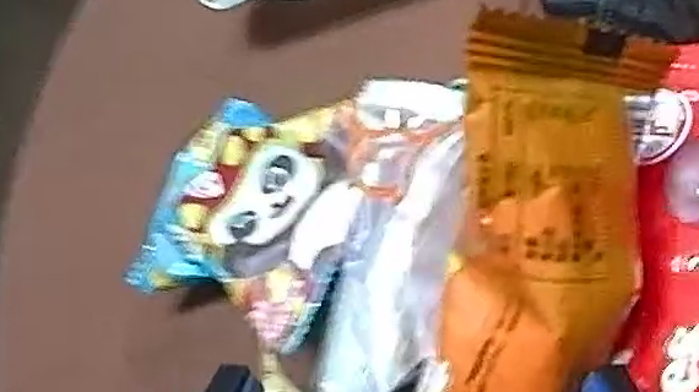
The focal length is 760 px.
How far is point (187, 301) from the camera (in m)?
0.248
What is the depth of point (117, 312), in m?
0.269
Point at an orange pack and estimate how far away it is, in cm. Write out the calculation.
Location: (524, 298)
Endpoints: (440, 301), (616, 337)
Span in the image = √((616 - 440)² + (337 - 301)²) = 180 px
Actual span ≈ 3.1 cm
Depth = focal length · actual span / span in the image = 760 · 3.1 / 180 = 13.1 cm
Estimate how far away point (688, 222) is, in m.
0.126
